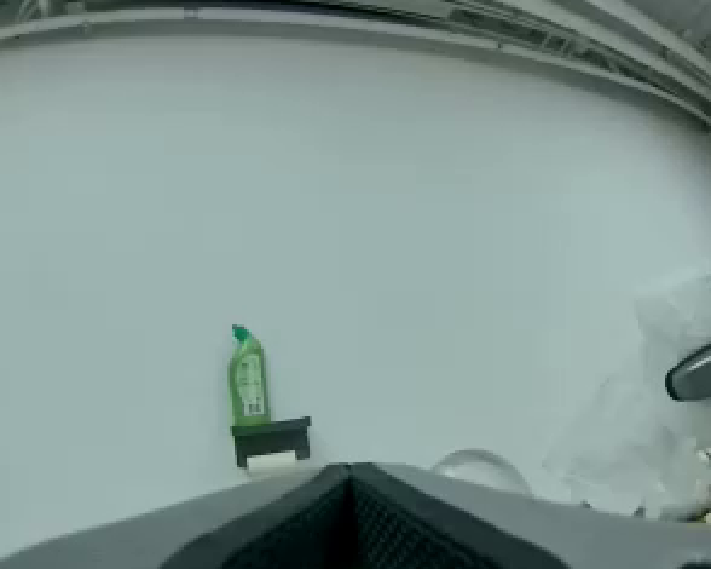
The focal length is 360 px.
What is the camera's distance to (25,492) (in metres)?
0.595

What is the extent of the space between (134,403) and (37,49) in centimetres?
139.3

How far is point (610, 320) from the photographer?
1.203 metres

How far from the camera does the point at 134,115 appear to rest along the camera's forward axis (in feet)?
3.227

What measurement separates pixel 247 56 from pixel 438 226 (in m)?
0.926

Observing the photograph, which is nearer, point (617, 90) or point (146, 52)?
point (146, 52)

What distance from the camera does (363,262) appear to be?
3.308 ft

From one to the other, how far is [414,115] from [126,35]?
1150 mm

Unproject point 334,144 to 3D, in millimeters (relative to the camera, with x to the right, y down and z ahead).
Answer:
(-64, -454, 1130)

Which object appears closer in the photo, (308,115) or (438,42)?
(308,115)

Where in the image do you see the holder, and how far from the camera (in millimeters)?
[272,444], 792 millimeters

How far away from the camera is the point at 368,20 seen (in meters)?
1.278

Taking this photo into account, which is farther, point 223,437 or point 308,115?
point 308,115

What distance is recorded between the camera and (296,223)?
995 millimetres

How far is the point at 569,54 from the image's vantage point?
5.460 ft

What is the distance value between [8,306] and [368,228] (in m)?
1.010

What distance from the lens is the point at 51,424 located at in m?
0.667

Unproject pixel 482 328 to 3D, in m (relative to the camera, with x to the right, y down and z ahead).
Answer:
(0.374, 0.128, 1.039)
